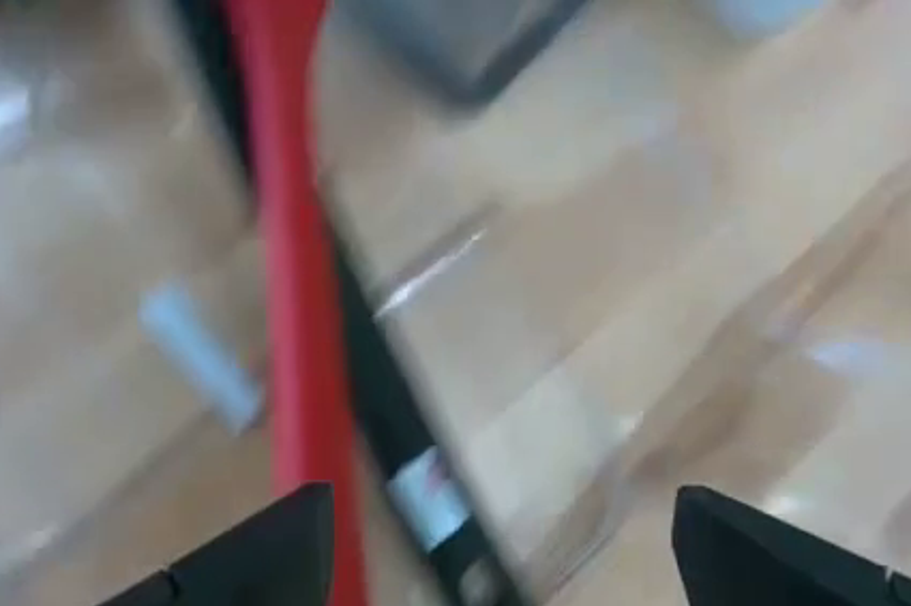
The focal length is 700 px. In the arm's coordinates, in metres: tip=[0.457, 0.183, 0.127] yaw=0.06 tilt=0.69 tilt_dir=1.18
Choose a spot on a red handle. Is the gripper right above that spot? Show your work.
Red handle: at (294, 341)
Spot straight below the gripper: (359, 543)
Gap right in the picture ≈ -0.028 m
Gap up in the picture ≈ 0.044 m
Picture right, in the arm's axes = (cos(yaw), sin(yaw)) = (cos(0.06), sin(0.06)) = (0.998, 0.060)
Picture up, in the arm's axes = (-sin(yaw), cos(yaw)) = (-0.060, 0.998)
Move = gap right · picture right + gap up · picture up = -0.028 · (0.998, 0.060) + 0.044 · (-0.060, 0.998) = (-0.031, 0.042) m
Target = tip + move = (0.457, 0.183) + (-0.031, 0.042) = (0.426, 0.225) m
Distance to move = √((-0.031)² + 0.042²) = 0.052 m
Lined up (within 0.02 m)? 0.052 ≥ 0.02, so no
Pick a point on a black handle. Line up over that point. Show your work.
Black handle: at (393, 463)
Spot straight below the gripper: (359, 543)
Gap right in the picture ≈ 0.002 m
Gap up in the picture ≈ 0.020 m
Picture right, in the arm's axes = (cos(yaw), sin(yaw)) = (cos(0.06), sin(0.06)) = (0.998, 0.060)
Picture up, in the arm's axes = (-sin(yaw), cos(yaw)) = (-0.060, 0.998)
Move = gap right · picture right + gap up · picture up = 0.002 · (0.998, 0.060) + 0.020 · (-0.060, 0.998) = (0.001, 0.020) m
Target = tip + move = (0.457, 0.183) + (0.001, 0.020) = (0.458, 0.203) m
Distance to move = √(0.001² + 0.020²) = 0.02002 m
Lined up already (within 0.02 m)? 0.02002 ≥ 0.02, so no
